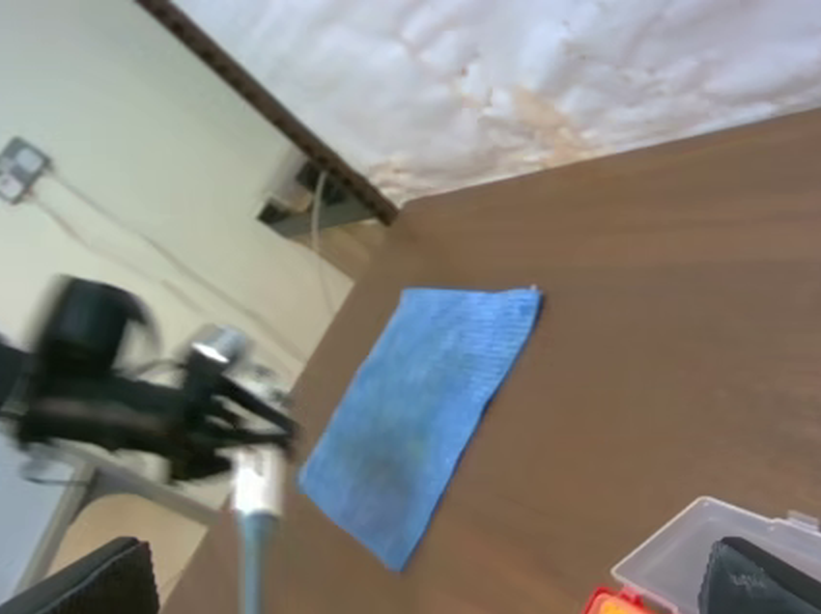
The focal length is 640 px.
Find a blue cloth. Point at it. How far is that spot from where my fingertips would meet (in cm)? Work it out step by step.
Where the fingertips would meet: pixel (429, 575), depth ≈ 9.7 cm
Blue cloth: pixel (377, 472), depth ≈ 70.0 cm
Forward = object depth - fingertip depth = 70.0 - 9.7 = 60.3 cm
Right of the fingertips ≈ -5.5 cm
Down from the fingertips ≈ 9.9 cm
Total distance = √(forward² + right² + down²) = √(60.3² + (-5.5)² + 9.9²) = 61.4 cm
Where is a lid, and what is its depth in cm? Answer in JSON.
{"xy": [659, 570], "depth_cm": 35.5}
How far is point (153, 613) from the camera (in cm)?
9.7
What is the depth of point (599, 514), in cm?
45.3
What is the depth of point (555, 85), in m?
0.645
